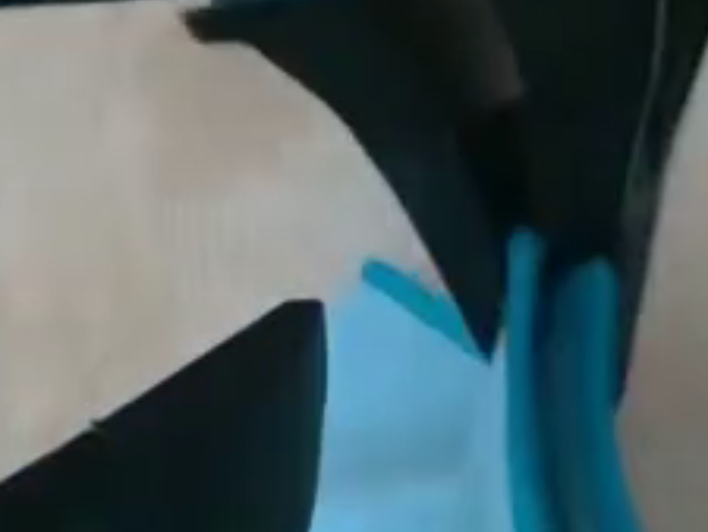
**Question:** Where along the depth axis is the point at [92, 124], counting from the camera?
**Answer:** The camera sees the point at [92, 124] at a depth of 0.320 metres.

**Question:** Which of the point at [70, 143] and the point at [300, 33] is at the front, depth-wise?
**Answer:** For the point at [70, 143] versus the point at [300, 33], closer to the camera is the point at [300, 33].

**Question:** Would the point at [366, 86] be more than 0.2 metres from the camera in this shot?
**Answer:** No.

**Question:** I want to know how far the point at [435, 26] is from the camera.
**Answer:** Looking through the camera, the point at [435, 26] is about 0.137 metres away.

